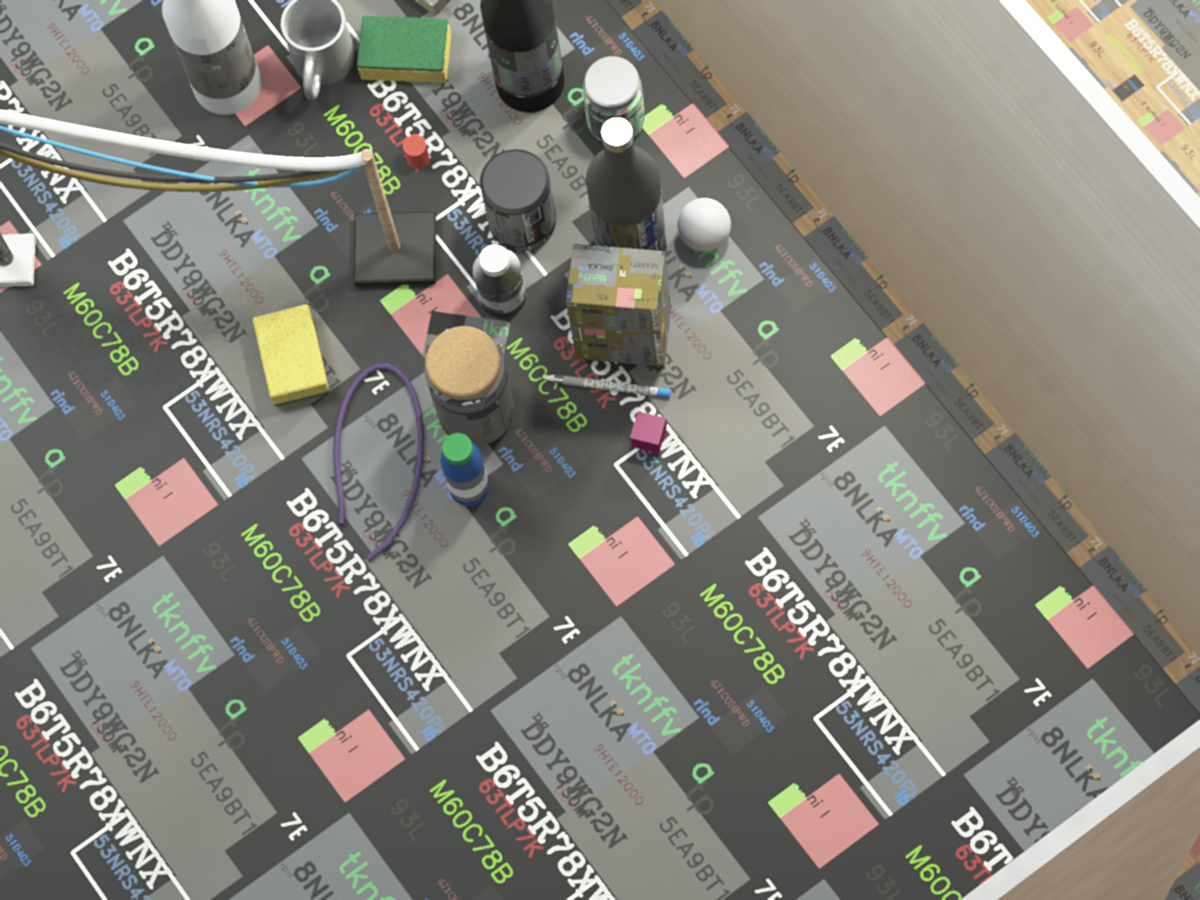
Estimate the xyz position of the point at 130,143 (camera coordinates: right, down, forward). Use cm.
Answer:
(-46.7, -30.5, 329.5)

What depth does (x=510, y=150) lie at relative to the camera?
11.445ft

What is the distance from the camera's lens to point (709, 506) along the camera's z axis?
3461 millimetres

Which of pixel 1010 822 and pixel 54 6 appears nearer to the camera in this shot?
pixel 1010 822

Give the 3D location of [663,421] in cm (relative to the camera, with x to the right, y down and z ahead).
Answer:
(6.6, -3.0, 346.2)

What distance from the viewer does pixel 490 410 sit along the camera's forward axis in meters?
3.41

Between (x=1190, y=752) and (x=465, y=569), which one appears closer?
(x=1190, y=752)

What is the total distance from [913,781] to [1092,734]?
0.617ft

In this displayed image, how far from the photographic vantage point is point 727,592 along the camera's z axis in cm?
342.9

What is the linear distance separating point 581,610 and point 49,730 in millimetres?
563

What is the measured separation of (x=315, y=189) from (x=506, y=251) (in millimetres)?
272

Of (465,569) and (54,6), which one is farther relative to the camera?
(54,6)

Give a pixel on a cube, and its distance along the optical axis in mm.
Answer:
(648, 432), 3459 mm

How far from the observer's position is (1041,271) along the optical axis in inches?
151.27

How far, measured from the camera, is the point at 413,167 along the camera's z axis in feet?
11.83

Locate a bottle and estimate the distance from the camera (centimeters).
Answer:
[499, 282], 346.5 centimeters

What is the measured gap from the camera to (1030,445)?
4337 millimetres

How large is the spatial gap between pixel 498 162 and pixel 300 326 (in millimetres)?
274

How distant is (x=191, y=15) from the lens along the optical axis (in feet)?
11.29
